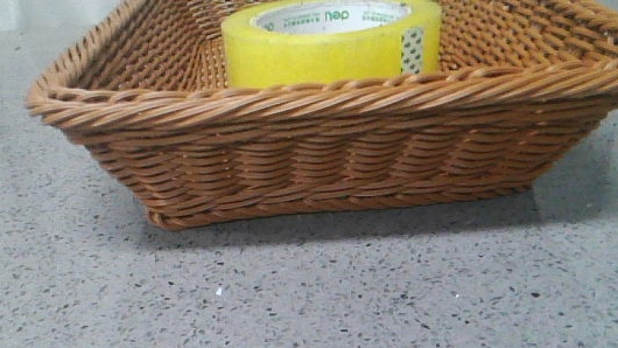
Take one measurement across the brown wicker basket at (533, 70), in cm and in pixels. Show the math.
Physical span ≈ 20.8 cm
Edges: (33, 114), (605, 114)
Span in the image = 605 − 33 = 572 px
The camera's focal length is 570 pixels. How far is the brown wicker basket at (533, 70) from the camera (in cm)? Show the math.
Distance from the camera = focal length × physical span ÷ span in the image = 570 × 20.8 ÷ 572 = 20.7 cm
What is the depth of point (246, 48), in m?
0.27
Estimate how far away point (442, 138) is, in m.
0.22
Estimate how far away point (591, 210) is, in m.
0.25
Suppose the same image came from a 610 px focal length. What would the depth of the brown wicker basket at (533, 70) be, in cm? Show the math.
Distance from the camera = focal length × physical span ÷ span in the image = 610 × 20.8 ÷ 572 = 22.2 cm
